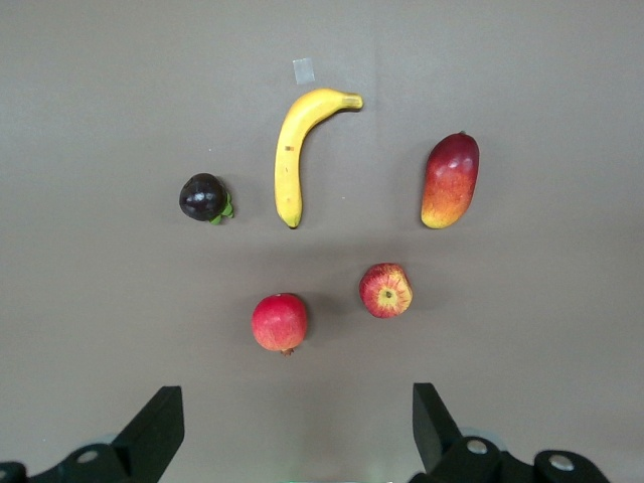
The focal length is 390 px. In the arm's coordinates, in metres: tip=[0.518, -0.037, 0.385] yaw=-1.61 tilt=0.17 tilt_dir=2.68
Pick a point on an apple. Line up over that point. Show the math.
Apple: at (385, 289)
Going straight down, the gripper lands at: (337, 223)
Gap right in the picture ≈ 0.065 m
Gap up in the picture ≈ -0.074 m
Picture right, in the arm's axes = (cos(yaw), sin(yaw)) = (cos(-1.61), sin(-1.61)) = (-0.039, -0.999)
Picture up, in the arm's axes = (-sin(yaw), cos(yaw)) = (0.999, -0.039)
Move = gap right × picture right + gap up × picture up = 0.065 × (-0.039, -0.999) + (-0.074) × (0.999, -0.039) = (-0.076, -0.062) m
New position = tip + move = (0.518, -0.037) + (-0.076, -0.062) = (0.442, -0.099) m
Distance to move = √((-0.076)² + (-0.062)²) = 0.098 m
Already lined up (within 0.02 m)? 0.098 ≥ 0.02, so no
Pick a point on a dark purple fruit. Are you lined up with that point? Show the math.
Dark purple fruit: at (204, 196)
Going straight down, the gripper lands at: (337, 223)
Gap right in the picture ≈ -0.164 m
Gap up in the picture ≈ 0.046 m
Picture right, in the arm's axes = (cos(yaw), sin(yaw)) = (cos(-1.61), sin(-1.61)) = (-0.039, -0.999)
Picture up, in the arm's axes = (-sin(yaw), cos(yaw)) = (0.999, -0.039)
Move = gap right × picture right + gap up × picture up = -0.164 × (-0.039, -0.999) + 0.046 × (0.999, -0.039) = (0.052, 0.162) m
New position = tip + move = (0.518, -0.037) + (0.052, 0.162) = (0.570, 0.125) m
Distance to move = √(0.052² + 0.162²) = 0.170 m
Lined up (within 0.02 m)? 0.170 ≥ 0.02, so no
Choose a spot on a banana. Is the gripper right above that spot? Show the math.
Banana: at (318, 105)
Going straight down, the gripper lands at: (337, 223)
Gap right in the picture ≈ -0.020 m
Gap up in the picture ≈ 0.154 m
Picture right, in the arm's axes = (cos(yaw), sin(yaw)) = (cos(-1.61), sin(-1.61)) = (-0.039, -0.999)
Picture up, in the arm's axes = (-sin(yaw), cos(yaw)) = (0.999, -0.039)
Move = gap right × picture right + gap up × picture up = -0.020 × (-0.039, -0.999) + 0.154 × (0.999, -0.039) = (0.155, 0.014) m
New position = tip + move = (0.518, -0.037) + (0.155, 0.014) = (0.673, -0.023) m
Distance to move = √(0.155² + 0.014²) = 0.156 m
Lined up (within 0.02 m)? 0.156 ≥ 0.02, so no
